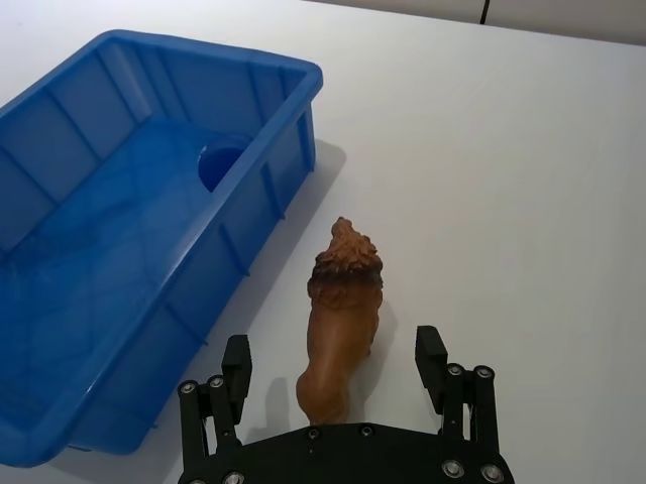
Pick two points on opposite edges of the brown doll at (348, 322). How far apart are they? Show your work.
Actual size: about 3.1 cm
Opposite edges: (309, 318), (377, 326)
Apparent size = sqrt((377 - 309)^2 + (326 - 318)^2) = 68 px
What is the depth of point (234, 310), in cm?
23.2
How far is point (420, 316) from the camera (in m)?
0.22
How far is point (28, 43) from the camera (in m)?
0.45
